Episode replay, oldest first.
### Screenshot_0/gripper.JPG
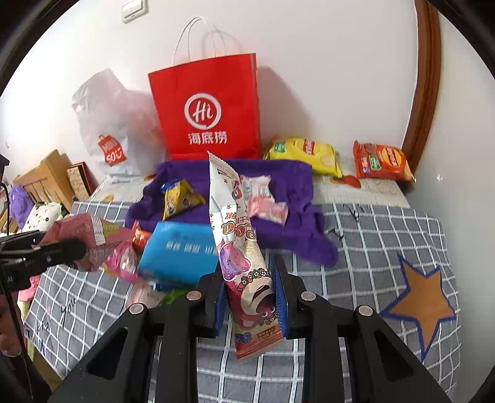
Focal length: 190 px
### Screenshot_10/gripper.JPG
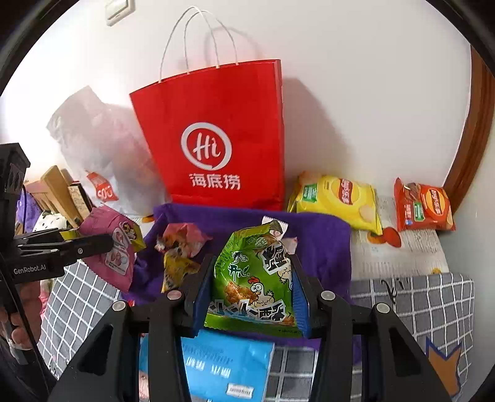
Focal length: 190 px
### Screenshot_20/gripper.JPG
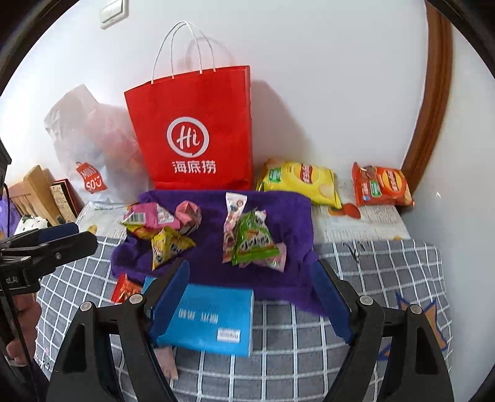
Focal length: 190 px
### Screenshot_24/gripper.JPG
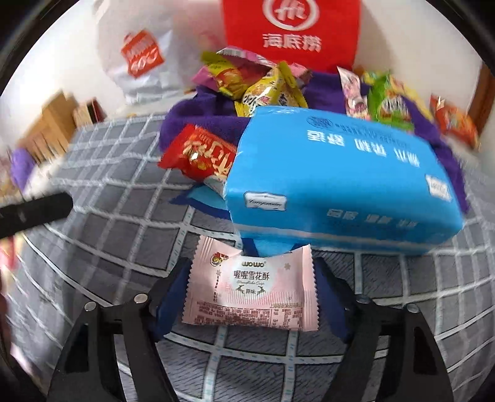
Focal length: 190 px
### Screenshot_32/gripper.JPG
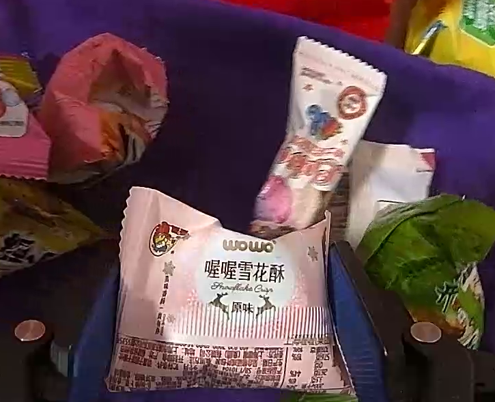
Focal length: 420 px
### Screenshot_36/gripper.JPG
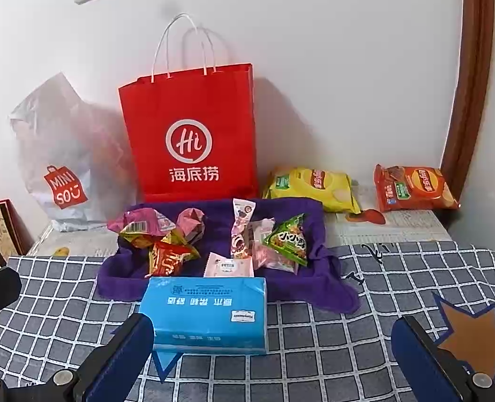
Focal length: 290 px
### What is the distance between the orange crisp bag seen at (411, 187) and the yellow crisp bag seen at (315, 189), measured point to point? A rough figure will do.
22 cm

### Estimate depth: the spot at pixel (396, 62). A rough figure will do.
50 cm

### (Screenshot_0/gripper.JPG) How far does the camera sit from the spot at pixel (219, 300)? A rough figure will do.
8 cm

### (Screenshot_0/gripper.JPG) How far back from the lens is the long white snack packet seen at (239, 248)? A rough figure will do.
10 cm

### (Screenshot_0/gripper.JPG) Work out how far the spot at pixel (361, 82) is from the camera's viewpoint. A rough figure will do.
35 cm

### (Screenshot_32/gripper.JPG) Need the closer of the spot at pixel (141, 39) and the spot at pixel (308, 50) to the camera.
the spot at pixel (308, 50)

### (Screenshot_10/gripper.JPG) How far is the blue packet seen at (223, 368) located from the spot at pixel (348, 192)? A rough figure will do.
35 cm

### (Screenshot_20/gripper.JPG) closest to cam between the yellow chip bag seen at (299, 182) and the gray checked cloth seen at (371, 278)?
the gray checked cloth

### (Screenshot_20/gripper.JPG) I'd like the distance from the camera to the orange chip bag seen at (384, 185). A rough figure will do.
40 cm

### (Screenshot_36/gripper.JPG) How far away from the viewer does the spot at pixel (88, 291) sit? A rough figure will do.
41 cm

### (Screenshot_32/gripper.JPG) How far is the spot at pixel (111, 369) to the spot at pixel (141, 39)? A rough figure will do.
17 cm

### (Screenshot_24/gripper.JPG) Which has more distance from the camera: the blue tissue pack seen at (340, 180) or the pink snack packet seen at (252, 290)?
the pink snack packet

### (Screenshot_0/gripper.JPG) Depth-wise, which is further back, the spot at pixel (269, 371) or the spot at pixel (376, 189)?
the spot at pixel (376, 189)

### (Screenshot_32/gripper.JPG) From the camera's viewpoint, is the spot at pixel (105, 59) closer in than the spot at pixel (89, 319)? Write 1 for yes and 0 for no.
0

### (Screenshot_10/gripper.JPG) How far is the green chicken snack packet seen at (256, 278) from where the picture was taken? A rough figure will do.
9 cm

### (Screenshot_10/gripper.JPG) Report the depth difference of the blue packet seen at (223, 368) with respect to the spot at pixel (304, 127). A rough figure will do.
-18 cm

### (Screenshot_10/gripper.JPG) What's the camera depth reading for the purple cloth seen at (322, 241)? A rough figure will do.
29 cm

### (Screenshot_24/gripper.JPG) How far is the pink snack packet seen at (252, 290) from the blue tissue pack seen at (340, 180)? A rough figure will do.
8 cm

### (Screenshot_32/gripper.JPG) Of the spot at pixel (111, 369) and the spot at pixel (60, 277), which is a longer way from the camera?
the spot at pixel (60, 277)

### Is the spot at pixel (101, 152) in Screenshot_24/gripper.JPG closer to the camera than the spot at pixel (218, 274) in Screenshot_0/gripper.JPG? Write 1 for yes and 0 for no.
0

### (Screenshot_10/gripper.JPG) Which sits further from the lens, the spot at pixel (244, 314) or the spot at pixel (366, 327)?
the spot at pixel (244, 314)

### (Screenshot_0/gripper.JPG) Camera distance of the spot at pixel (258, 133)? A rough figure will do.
42 cm

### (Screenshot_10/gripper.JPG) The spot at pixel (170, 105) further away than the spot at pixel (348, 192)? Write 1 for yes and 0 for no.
0

